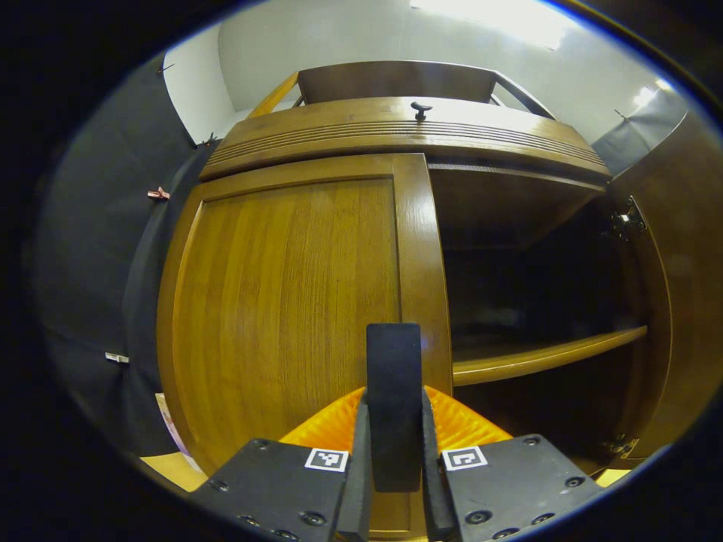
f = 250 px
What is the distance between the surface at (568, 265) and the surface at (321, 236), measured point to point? 41.6 centimeters
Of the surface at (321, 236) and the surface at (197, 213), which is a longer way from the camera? The surface at (197, 213)
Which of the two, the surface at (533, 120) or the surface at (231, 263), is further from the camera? The surface at (533, 120)
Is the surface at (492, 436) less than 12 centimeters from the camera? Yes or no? Yes
